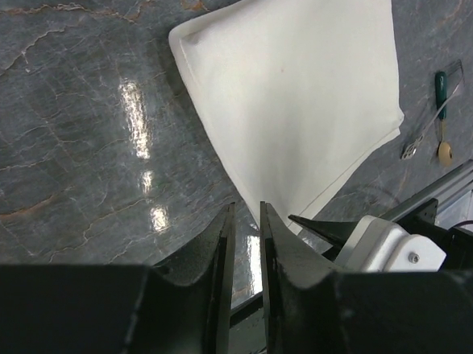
| the cloth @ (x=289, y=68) lateral offset from jaws | 3.8cm to the right |
| tool tip to the cloth along axis | 17.4cm |
